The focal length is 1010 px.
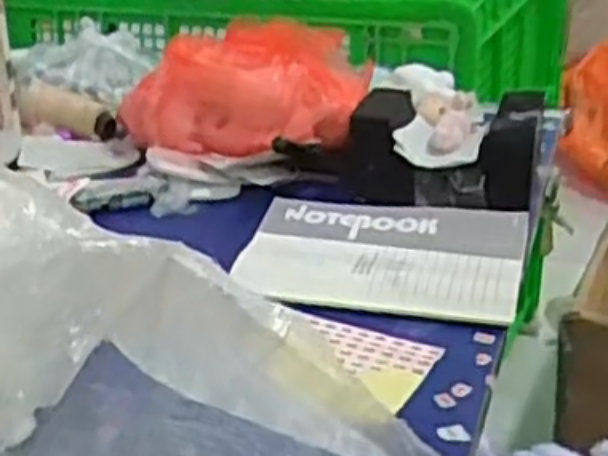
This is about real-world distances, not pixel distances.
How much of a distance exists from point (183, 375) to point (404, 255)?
0.314 metres

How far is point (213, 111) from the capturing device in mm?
896

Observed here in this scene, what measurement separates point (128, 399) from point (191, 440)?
0.055 meters

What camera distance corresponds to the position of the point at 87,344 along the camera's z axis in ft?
1.431

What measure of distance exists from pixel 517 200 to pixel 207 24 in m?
0.478

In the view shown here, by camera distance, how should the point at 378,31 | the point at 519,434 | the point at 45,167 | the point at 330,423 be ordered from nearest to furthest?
the point at 330,423, the point at 45,167, the point at 378,31, the point at 519,434

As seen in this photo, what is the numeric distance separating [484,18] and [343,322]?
1.949 feet

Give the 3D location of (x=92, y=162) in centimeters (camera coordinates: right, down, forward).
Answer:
(-19.8, -6.2, 93.6)

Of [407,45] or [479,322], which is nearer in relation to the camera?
[479,322]

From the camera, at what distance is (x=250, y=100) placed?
35.17 inches

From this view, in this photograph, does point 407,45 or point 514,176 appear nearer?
point 514,176

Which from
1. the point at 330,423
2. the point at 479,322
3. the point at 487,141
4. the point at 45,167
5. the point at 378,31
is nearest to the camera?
the point at 330,423

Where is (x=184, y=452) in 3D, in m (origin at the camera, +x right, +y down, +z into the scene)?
(-0.062, 0.117, 0.525)

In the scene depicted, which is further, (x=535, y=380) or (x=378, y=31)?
(x=535, y=380)

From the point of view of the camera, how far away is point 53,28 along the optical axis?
123.7 centimetres

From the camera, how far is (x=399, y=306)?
69.0 centimetres

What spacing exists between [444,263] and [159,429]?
274mm

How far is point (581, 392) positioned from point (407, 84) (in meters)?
0.468

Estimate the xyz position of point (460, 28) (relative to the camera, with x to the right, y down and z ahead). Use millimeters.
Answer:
(163, -210, 1084)

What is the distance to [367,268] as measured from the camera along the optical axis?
2.411ft

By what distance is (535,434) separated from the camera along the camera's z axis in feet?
5.312

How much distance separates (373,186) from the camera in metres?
0.816

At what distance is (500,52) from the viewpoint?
1.280 metres
